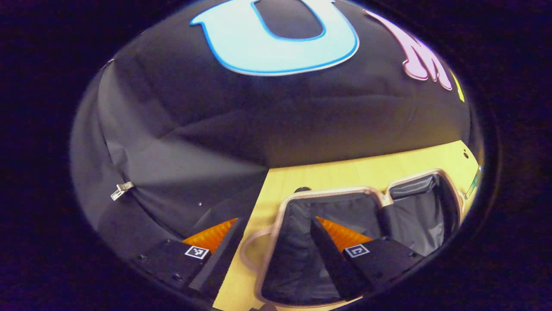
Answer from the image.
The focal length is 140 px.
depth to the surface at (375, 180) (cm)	33.3
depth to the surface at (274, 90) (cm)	24.9
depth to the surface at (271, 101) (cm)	26.9
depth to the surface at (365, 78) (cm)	19.6
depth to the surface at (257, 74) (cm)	21.7
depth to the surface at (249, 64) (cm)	19.9
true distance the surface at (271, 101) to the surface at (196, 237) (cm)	28.4
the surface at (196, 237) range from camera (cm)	8.4
